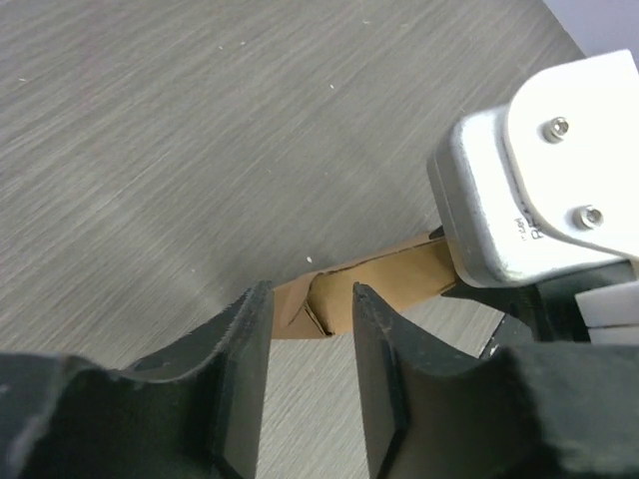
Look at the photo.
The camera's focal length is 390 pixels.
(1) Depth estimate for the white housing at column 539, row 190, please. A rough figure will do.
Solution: 0.08m
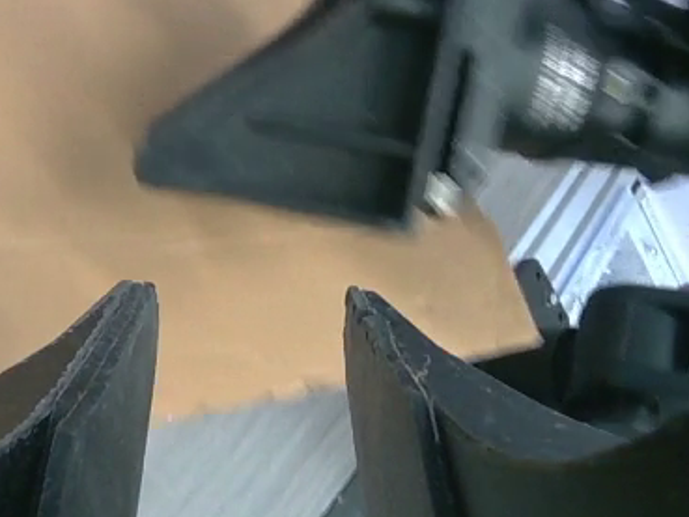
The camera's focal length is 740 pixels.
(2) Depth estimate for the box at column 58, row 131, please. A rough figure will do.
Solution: 0.25m
